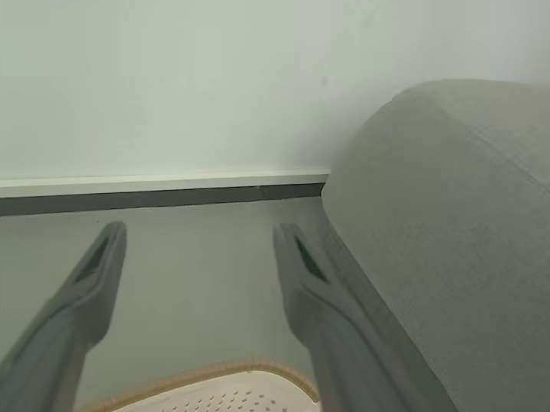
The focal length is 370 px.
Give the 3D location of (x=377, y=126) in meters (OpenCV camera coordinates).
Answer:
(0.132, -0.105, 0.527)

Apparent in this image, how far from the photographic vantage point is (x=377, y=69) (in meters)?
0.643

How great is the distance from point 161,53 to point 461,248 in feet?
1.345

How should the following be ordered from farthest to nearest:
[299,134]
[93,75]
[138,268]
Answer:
[299,134]
[138,268]
[93,75]

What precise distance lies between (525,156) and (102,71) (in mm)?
475

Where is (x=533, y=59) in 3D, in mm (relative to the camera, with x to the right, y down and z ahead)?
(480, -276, 795)

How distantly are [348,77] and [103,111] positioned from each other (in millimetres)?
384

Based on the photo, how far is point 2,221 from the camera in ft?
1.607

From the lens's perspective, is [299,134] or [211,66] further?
[299,134]

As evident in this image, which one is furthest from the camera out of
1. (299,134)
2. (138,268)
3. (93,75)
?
(299,134)

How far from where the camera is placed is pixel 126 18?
410 millimetres

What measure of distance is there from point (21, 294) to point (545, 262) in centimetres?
57.5

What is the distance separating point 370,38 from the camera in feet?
1.947

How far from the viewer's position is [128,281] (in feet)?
1.660

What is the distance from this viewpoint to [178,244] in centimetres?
59.3

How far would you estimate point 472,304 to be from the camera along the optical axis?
41.3 centimetres

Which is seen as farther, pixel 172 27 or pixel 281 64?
pixel 281 64

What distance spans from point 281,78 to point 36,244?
0.440 m

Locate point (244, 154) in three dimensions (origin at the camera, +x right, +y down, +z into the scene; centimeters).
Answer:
(-5.1, -8.8, 63.8)

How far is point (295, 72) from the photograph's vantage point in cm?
57.3

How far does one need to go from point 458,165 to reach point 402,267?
13.1 cm

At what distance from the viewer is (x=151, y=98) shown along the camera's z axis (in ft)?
1.607
